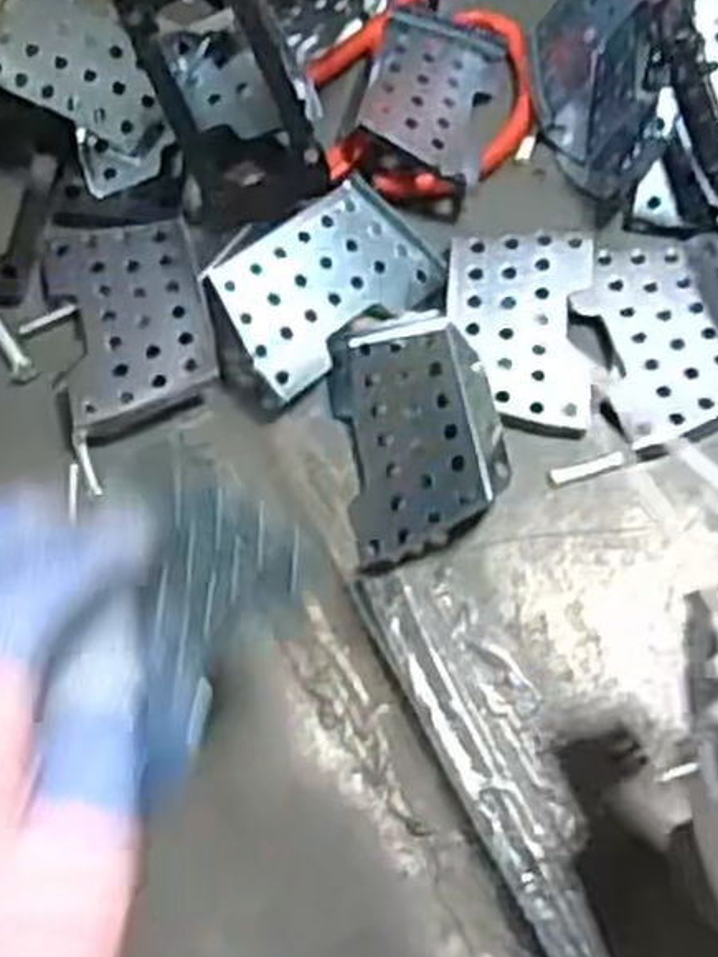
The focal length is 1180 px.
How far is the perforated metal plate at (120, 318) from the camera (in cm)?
36.6
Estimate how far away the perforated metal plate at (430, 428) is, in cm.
34.9
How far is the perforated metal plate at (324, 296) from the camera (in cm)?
37.1
